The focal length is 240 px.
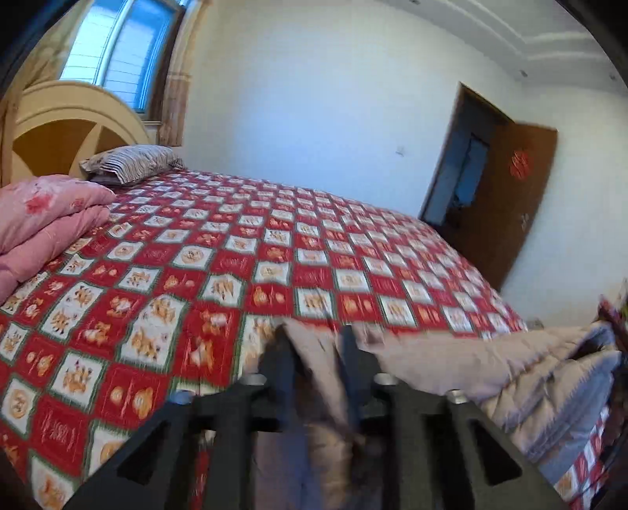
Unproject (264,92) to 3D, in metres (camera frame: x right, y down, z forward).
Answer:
(-0.447, -1.528, 1.635)

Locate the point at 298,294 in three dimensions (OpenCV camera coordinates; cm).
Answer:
(-3.6, 5.0, 48.4)

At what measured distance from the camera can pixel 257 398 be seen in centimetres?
7.0

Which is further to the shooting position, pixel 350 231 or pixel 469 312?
pixel 350 231

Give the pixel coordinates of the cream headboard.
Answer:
(70,118)

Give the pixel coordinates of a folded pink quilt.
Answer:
(47, 212)

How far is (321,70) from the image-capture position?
1567 millimetres

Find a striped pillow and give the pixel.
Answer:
[133,163]

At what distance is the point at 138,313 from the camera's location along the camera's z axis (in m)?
0.312

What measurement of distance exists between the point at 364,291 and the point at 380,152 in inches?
76.45

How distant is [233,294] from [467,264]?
975 millimetres

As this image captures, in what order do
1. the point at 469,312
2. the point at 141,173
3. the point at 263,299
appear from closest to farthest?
the point at 263,299 → the point at 469,312 → the point at 141,173

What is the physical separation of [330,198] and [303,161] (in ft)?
3.031

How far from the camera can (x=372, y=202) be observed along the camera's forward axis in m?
2.260

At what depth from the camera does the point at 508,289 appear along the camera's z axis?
1896 millimetres

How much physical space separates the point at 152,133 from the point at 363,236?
165.1 centimetres

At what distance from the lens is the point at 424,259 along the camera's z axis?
33.04 inches

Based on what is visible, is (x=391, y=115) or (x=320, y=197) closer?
(x=320, y=197)

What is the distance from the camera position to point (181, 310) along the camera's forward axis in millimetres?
348

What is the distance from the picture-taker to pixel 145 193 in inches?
30.44
